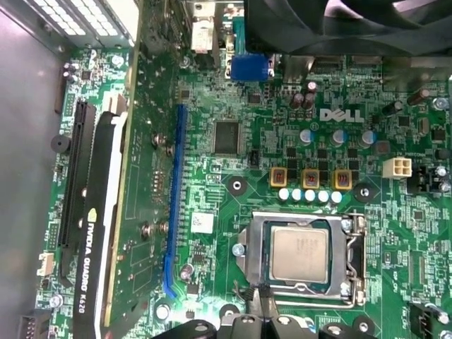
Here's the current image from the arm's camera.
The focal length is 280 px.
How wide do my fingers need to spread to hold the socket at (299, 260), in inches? 2.0 inches
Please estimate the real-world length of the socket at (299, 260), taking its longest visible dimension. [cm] 7.4 centimetres
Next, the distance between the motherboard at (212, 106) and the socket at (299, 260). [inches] 4.2 inches
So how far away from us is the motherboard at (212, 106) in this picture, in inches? 7.0 inches
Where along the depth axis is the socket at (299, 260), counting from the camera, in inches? 6.2 inches
